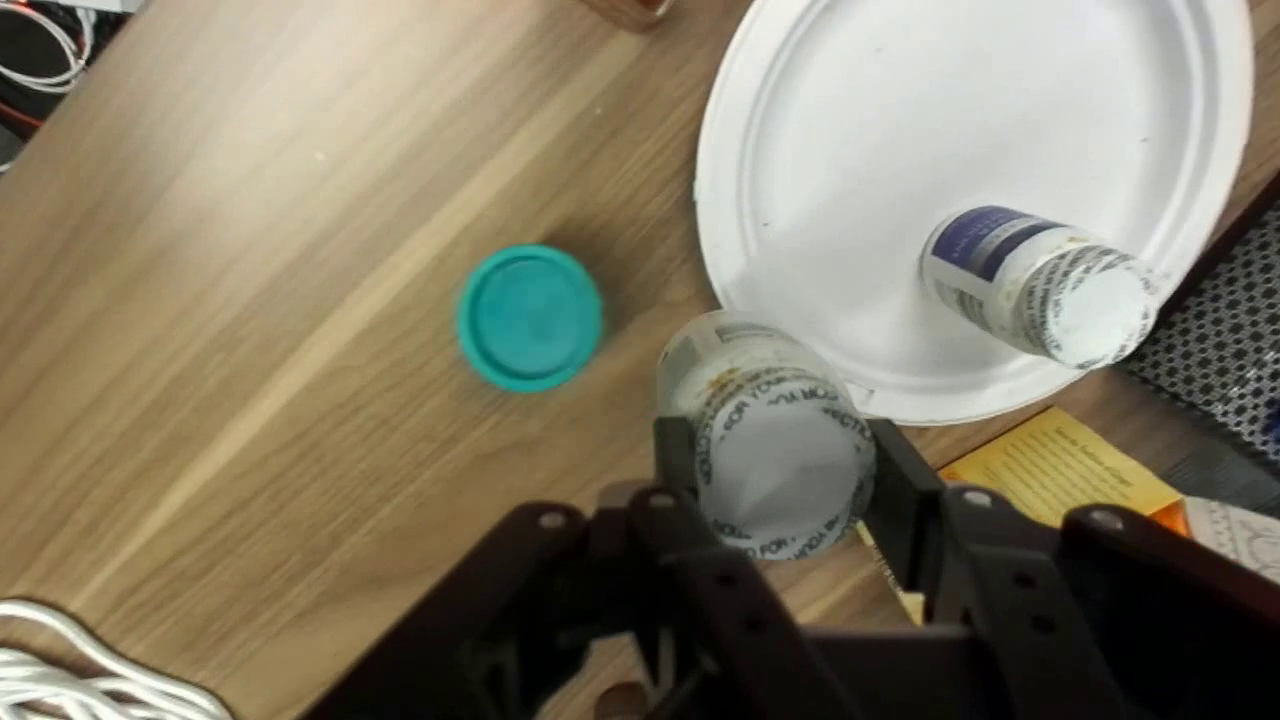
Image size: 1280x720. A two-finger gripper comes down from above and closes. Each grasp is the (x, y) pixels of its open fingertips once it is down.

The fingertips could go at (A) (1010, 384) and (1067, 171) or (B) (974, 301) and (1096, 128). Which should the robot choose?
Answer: A

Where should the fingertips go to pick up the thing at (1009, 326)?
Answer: [[989, 367], [1098, 202]]

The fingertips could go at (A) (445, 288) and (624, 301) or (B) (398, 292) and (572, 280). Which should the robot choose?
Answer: A

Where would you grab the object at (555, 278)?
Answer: [[440, 278], [628, 318]]

